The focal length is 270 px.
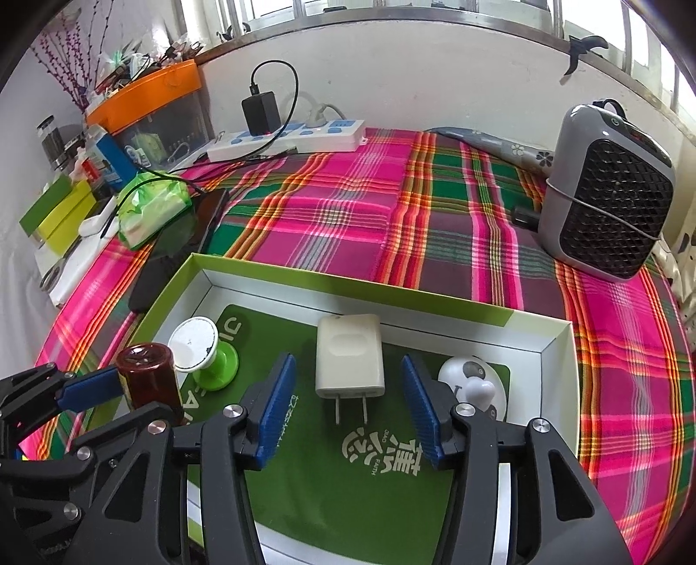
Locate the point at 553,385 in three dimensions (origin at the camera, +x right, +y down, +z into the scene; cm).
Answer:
(10.9, 4.9, 10.3)

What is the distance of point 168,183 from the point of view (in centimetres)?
24.0

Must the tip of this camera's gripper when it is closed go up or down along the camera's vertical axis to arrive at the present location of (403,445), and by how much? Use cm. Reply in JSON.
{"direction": "down", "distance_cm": 3.7}

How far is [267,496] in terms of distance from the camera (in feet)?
0.326

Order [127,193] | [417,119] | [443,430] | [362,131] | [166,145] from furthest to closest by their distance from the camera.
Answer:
1. [166,145]
2. [417,119]
3. [362,131]
4. [127,193]
5. [443,430]

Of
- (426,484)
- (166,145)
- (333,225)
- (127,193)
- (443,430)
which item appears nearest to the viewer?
(443,430)

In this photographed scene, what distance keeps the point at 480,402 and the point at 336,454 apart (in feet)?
0.234

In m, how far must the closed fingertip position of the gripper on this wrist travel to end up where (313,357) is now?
0.025

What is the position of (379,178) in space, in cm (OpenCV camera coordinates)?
(3.4, -11.8, 26.2)

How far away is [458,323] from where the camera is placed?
0.130 metres

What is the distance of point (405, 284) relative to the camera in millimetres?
173

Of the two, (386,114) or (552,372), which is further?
(386,114)

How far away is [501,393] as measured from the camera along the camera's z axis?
0.350 feet

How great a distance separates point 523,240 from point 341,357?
0.173 meters

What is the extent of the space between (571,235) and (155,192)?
392 millimetres

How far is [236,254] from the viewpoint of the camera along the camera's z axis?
0.209 meters

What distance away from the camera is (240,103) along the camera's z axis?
1.368 ft

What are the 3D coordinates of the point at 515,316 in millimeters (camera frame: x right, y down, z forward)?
(83, 12, 113)

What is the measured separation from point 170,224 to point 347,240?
0.671 ft

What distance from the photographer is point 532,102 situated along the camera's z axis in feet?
0.813

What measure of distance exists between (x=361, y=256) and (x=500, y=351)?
0.376ft

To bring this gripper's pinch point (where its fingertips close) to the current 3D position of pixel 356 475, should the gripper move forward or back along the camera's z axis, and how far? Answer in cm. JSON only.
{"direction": "back", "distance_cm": 2.5}

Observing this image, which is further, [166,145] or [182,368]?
[166,145]

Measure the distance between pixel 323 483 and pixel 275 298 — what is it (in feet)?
0.374

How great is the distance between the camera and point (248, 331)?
6.31 inches

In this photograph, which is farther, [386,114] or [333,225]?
[386,114]

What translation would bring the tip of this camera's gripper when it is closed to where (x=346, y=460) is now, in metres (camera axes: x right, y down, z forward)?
(-0.001, 0.044, -0.020)
